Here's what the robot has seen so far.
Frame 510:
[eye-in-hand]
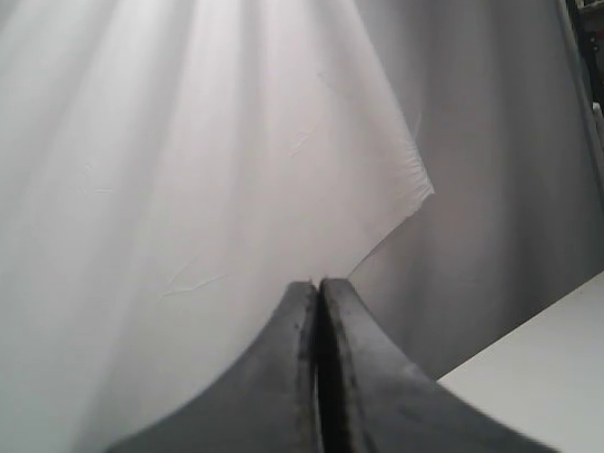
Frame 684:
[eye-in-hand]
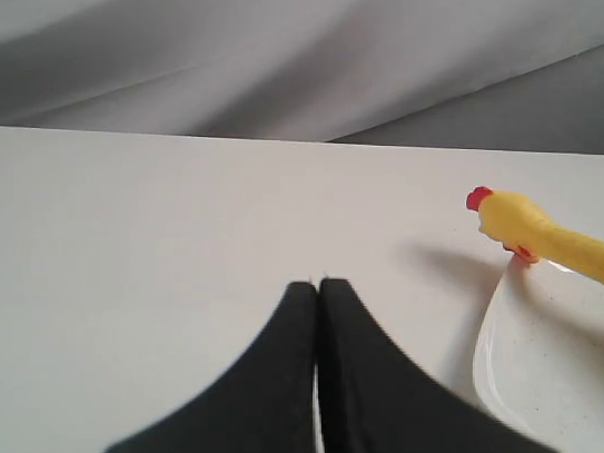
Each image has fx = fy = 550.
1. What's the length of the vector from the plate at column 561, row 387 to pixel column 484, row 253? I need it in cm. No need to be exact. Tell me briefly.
~14 cm
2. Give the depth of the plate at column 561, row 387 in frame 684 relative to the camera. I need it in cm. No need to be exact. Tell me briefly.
34 cm.
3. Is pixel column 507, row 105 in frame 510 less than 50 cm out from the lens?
no
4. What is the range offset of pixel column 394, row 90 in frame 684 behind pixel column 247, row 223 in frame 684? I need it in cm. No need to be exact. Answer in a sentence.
The gap is 26 cm.
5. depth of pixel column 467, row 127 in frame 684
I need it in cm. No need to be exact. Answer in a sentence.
It's 79 cm away.
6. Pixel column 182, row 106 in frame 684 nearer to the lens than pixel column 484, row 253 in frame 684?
no
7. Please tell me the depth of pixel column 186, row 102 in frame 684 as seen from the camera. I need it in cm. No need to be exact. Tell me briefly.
Around 76 cm.
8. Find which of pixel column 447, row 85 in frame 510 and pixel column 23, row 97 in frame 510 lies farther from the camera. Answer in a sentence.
Pixel column 447, row 85 in frame 510 is more distant.
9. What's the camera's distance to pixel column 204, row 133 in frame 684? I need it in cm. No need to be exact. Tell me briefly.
Estimated at 79 cm.
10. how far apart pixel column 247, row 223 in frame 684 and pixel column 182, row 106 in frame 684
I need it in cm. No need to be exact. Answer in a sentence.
The distance is about 33 cm.
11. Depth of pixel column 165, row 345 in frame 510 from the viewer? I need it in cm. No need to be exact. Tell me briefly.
78 cm or so.
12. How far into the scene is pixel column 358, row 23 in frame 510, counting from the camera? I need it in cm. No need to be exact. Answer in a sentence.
That's 84 cm.
